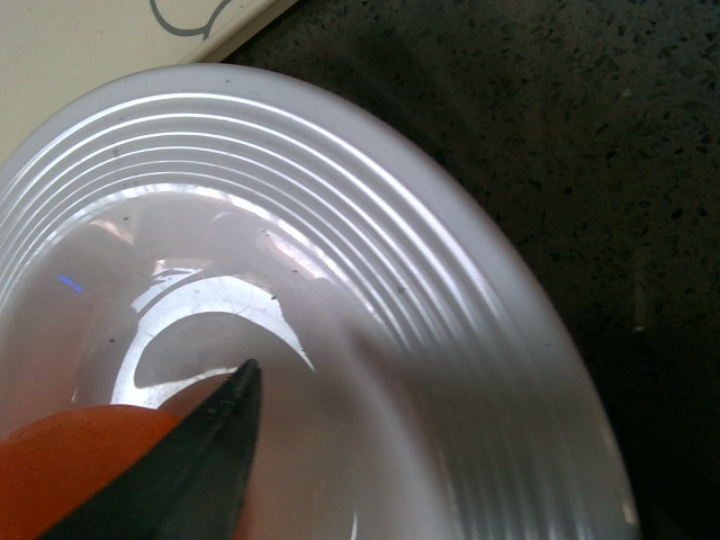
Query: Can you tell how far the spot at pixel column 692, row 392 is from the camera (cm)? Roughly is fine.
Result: Roughly 9cm
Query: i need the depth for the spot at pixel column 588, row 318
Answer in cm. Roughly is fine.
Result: Roughly 10cm
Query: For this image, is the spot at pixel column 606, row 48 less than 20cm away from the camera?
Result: Yes
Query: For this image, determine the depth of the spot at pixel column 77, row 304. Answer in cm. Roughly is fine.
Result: Roughly 14cm
